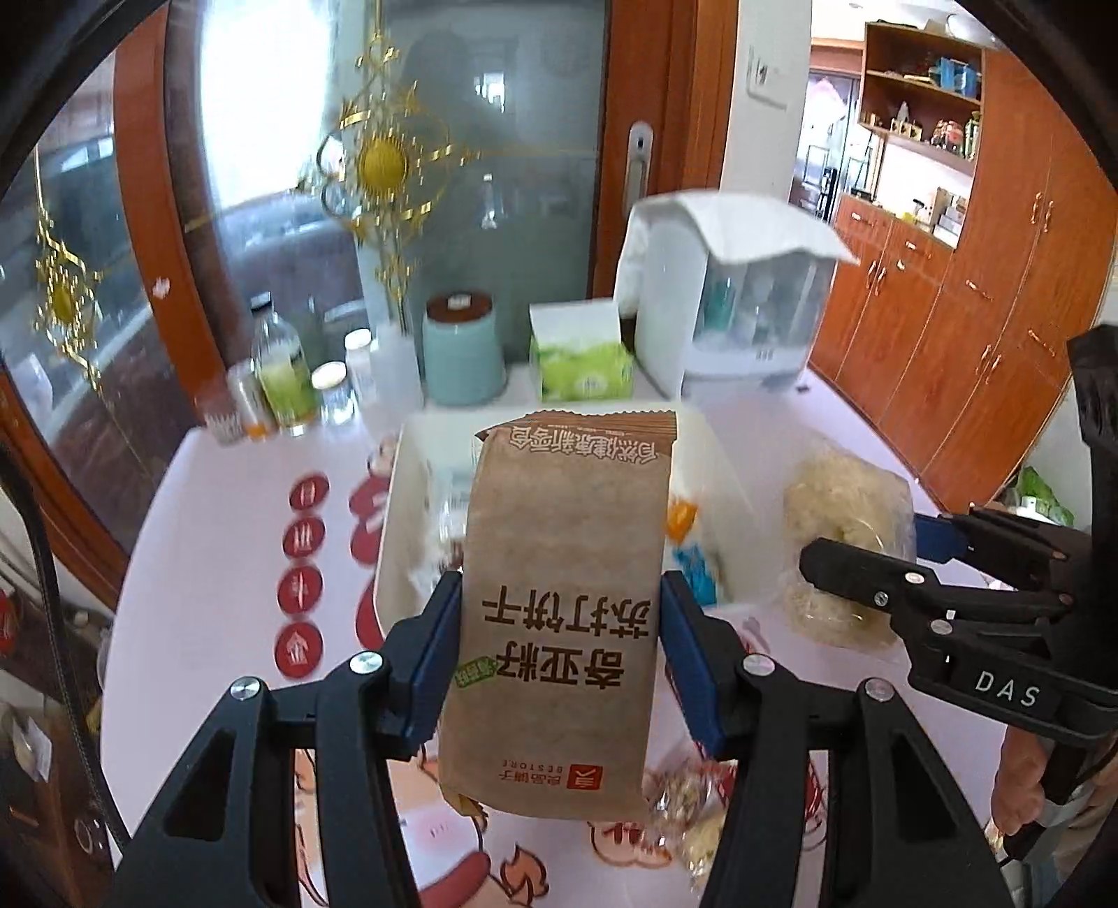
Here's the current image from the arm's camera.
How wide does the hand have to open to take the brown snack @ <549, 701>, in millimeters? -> 52
